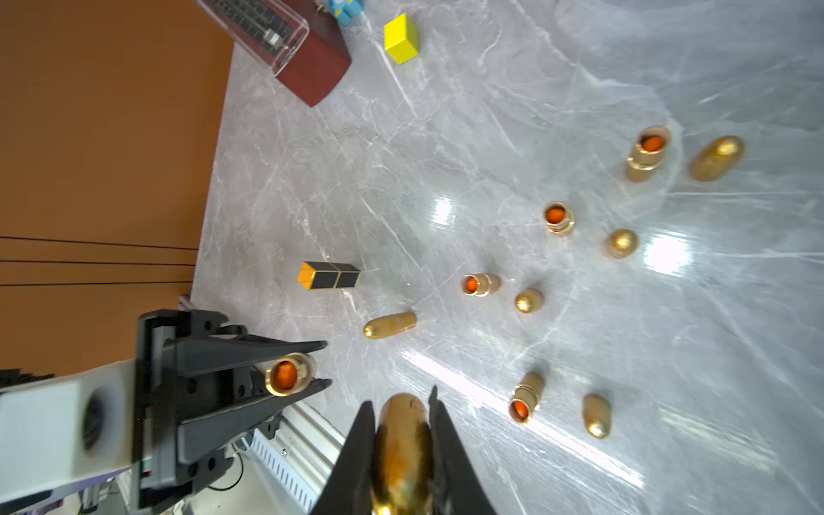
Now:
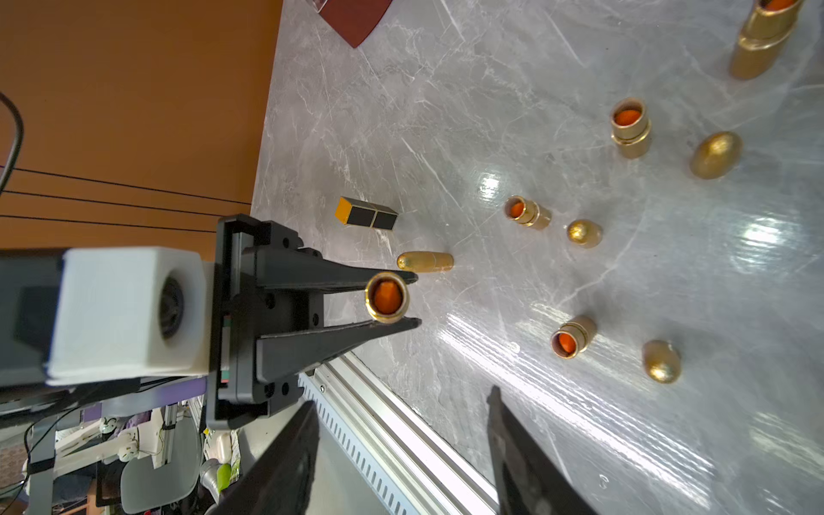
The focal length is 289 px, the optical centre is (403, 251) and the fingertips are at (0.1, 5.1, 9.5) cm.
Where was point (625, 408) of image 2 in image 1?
[572, 457]
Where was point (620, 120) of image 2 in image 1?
[550, 217]
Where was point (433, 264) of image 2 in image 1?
[397, 326]
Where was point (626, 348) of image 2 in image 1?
[569, 401]
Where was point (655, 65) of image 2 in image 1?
[573, 161]
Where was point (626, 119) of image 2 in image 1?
[555, 217]
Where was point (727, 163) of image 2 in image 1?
[630, 250]
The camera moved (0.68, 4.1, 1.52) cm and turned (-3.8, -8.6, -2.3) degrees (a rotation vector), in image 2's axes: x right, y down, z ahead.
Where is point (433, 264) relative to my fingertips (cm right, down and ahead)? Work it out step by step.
Match in image 1: (397, 326)
Lens distortion: small, but non-square pixels can throw off triangulation
Estimated depth ≈ 27.7 cm
Right of the camera = (x − centre x) × depth ÷ focal length = (433 − 403) × 27.7 ÷ 289 = 2.9 cm
Down from the camera = (y − centre y) × depth ÷ focal length = (264 − 251) × 27.7 ÷ 289 = 1.2 cm
From the fingertips = (right, down, depth) − fingertips = (2.9, 1.2, 27.7) − (0.1, 5.1, 9.5) = (2.8, -3.9, 18.2) cm
Would closing now pinch that exact spot? no
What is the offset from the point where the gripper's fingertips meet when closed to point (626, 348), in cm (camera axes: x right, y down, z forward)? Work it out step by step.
Match in image 1: (569, 401)
Lens distortion: small, but non-square pixels can throw off triangulation
Estimated depth ≈ 20.6 cm
Right of the camera ≈ 16.0 cm
Down from the camera ≈ 6.5 cm
From the fingertips = (right, down, depth) − fingertips = (16.0, 6.5, 20.6) − (0.1, 5.1, 9.5) = (15.9, 1.4, 11.1) cm
Would closing now pinch that exact spot? no
